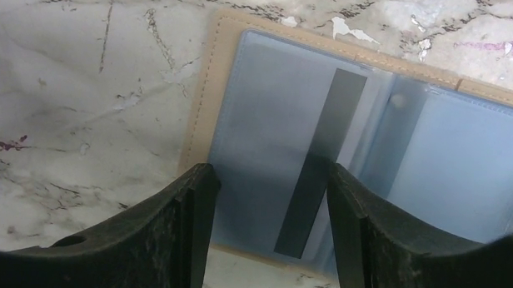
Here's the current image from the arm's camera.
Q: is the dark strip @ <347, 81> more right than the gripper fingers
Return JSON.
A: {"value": true}
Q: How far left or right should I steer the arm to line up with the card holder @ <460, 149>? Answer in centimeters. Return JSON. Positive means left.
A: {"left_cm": -7.9}
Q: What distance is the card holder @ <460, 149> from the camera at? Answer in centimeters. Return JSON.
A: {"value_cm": 15.0}
